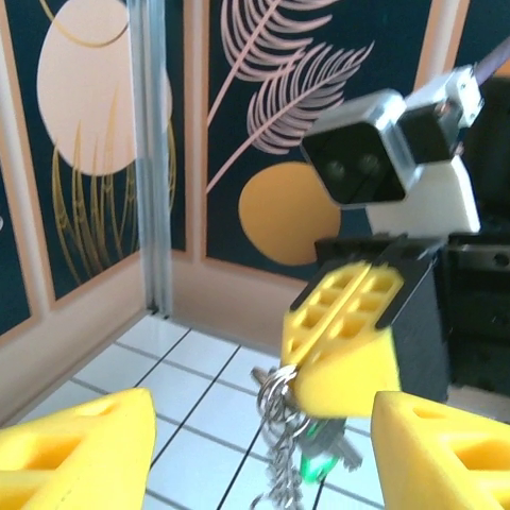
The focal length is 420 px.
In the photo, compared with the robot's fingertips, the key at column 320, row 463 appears lower.
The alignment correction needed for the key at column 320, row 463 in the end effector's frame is 2 centimeters to the right and 8 centimeters down.
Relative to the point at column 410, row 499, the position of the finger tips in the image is higher.
